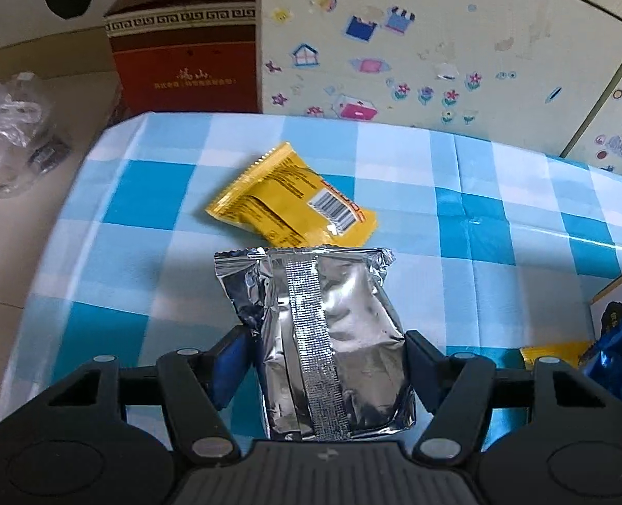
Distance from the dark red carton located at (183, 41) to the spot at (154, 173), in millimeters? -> About 244 mm
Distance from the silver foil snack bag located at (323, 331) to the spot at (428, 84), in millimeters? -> About 197 mm
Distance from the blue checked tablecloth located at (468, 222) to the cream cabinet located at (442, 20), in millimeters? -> About 132 mm
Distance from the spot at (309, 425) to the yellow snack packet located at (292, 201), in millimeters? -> About 128 mm
